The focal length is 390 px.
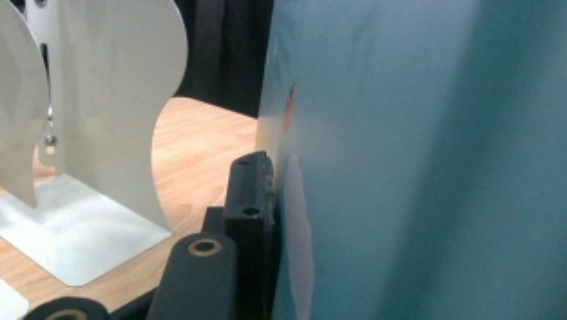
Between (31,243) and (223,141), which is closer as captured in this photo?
(31,243)

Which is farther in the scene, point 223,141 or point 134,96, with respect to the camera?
point 223,141

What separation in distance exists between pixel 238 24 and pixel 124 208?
130.5cm

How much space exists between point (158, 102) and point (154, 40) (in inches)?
1.59

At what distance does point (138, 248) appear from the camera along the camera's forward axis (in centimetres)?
26.9

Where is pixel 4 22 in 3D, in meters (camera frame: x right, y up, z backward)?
(-0.158, 0.078, -0.214)

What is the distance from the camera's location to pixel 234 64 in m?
1.540

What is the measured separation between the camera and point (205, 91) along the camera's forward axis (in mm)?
1589

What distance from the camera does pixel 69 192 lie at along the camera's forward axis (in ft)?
1.046

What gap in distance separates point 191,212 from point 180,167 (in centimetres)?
9.1

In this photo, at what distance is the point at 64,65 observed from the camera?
12.14 inches

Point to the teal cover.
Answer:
(450,174)

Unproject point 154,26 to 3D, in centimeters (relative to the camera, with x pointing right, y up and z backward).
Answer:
(-8.4, 8.7, -25.3)

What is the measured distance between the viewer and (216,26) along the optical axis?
4.995 feet

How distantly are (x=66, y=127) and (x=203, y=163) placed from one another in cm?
14.2

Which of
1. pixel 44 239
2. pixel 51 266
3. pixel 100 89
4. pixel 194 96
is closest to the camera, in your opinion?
pixel 51 266

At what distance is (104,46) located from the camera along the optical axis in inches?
11.05

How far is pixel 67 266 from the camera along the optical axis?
0.787ft
